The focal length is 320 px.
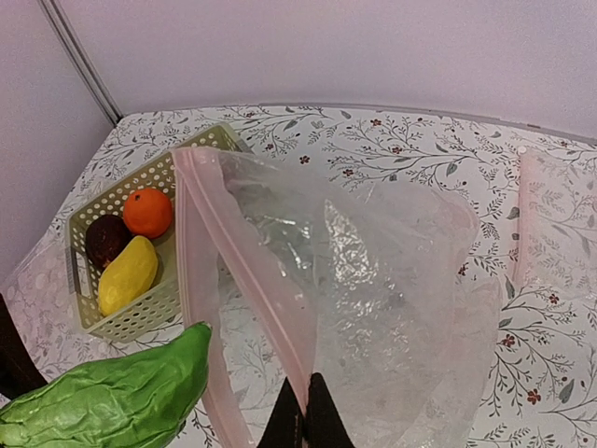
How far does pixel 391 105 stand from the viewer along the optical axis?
1.817 feet

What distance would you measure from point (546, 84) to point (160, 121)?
2.555 ft

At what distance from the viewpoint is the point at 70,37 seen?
506mm

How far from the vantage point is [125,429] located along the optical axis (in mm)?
75

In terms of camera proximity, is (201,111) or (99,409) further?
(201,111)

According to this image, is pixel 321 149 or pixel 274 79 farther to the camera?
pixel 274 79

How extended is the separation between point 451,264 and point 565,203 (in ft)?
0.820

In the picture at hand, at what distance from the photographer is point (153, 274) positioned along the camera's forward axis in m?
0.380

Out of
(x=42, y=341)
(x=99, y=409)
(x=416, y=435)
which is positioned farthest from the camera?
(x=42, y=341)

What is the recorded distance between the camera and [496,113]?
500 mm

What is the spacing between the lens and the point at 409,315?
12.38 inches

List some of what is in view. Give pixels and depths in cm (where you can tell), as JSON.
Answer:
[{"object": "basket", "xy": [200, 140]}, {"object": "zip-top bag", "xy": [374, 271], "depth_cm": 33.6}, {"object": "table", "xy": [420, 140], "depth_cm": 48.1}, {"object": "zipper", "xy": [242, 281]}]

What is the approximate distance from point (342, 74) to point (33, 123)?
25.58 inches

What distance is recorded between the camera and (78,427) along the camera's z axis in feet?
0.230

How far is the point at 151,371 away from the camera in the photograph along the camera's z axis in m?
0.086

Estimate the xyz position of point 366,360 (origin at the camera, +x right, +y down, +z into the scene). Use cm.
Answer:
(6.7, 14.0, 29.7)

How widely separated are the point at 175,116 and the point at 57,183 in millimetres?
323

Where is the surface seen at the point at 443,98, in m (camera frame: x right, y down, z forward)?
(0.263, -0.226, 0.511)
